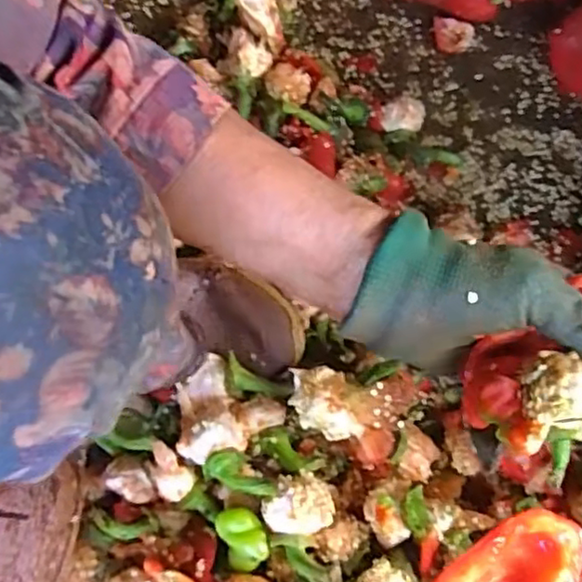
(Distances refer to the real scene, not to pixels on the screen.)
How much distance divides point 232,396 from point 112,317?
11.47 inches

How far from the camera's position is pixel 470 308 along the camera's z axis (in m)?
0.267

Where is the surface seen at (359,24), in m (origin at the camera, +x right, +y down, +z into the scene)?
(0.063, -0.234, 0.577)

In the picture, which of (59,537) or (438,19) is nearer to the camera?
(59,537)

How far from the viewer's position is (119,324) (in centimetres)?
17.1

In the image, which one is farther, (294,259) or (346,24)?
(346,24)

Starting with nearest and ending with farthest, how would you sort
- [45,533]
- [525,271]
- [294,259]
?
[525,271], [294,259], [45,533]

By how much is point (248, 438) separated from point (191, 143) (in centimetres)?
22.1

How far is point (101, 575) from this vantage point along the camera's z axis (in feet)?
1.447

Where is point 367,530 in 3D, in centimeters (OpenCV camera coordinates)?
(5.2, 15.8, 42.5)

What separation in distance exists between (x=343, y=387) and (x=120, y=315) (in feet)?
0.898

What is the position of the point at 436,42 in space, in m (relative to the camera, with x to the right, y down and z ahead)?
(0.127, -0.214, 0.553)

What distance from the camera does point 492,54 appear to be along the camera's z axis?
1.783ft

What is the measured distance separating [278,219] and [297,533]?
213 millimetres

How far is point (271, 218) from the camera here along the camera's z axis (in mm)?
291

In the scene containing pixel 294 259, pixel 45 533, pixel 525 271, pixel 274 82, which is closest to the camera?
pixel 525 271

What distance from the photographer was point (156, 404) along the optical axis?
473mm

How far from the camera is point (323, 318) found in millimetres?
504

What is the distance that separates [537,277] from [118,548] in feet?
1.048

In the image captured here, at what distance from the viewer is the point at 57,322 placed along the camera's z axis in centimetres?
15.6

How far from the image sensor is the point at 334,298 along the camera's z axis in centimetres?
29.9

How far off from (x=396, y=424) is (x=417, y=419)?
0.145ft
